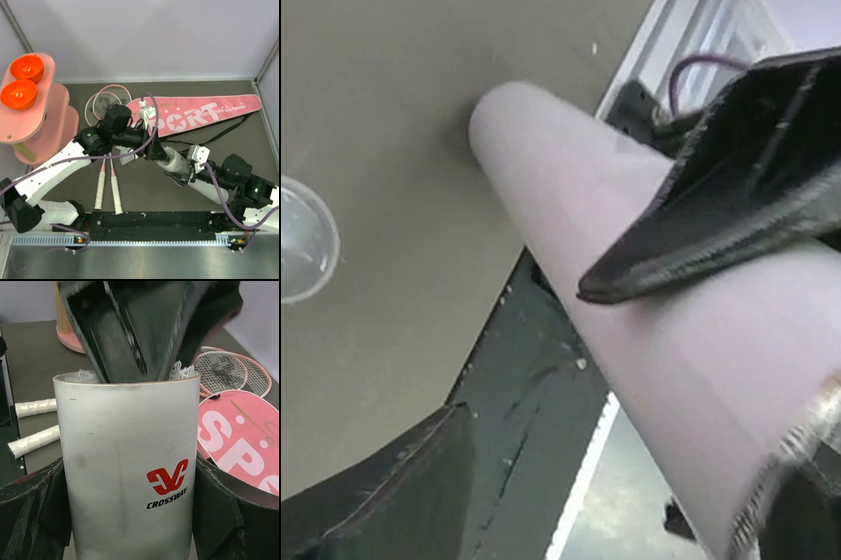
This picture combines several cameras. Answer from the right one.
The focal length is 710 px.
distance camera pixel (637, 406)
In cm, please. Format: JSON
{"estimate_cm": 14.8}
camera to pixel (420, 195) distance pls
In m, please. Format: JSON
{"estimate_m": 0.440}
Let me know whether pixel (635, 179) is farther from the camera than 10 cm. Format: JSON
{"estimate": true}
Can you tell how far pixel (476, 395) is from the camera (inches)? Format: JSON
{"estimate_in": 17.5}
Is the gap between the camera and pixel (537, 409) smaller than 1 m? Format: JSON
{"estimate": true}
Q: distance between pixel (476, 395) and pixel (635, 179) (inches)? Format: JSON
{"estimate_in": 10.0}
